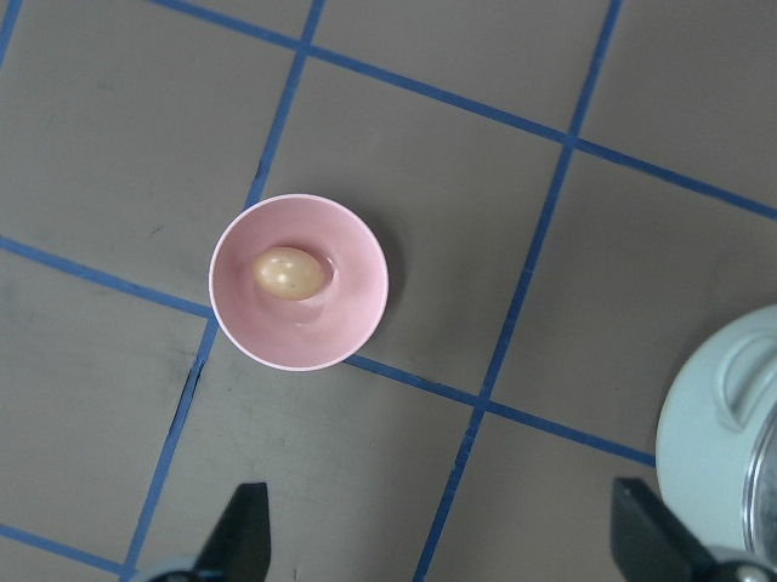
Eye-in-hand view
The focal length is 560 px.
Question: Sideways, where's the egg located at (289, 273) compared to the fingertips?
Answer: 9.8 cm to the left

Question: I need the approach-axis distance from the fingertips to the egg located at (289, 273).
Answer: about 31.4 cm

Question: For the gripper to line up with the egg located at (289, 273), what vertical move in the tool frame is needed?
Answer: 4.1 cm up

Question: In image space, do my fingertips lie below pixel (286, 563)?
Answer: no

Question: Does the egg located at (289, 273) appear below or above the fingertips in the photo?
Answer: above

